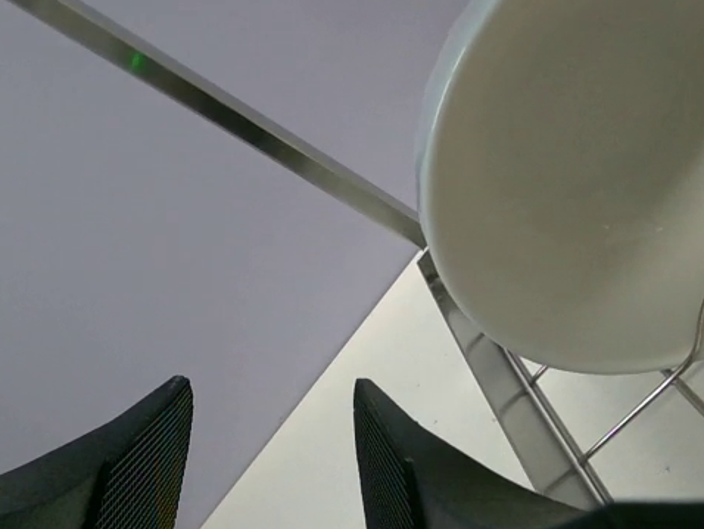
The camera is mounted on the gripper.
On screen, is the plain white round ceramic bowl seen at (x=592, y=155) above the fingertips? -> yes
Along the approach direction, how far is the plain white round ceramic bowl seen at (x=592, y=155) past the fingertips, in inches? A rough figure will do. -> 2in
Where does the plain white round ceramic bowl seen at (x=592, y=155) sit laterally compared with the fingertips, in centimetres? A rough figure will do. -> 9cm right
